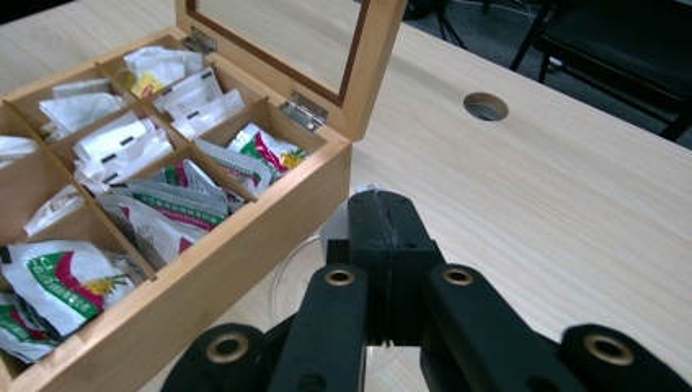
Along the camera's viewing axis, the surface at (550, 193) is 32.5 cm out.
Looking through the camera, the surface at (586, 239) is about 29.7 cm away.
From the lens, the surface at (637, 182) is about 33.6 cm away.
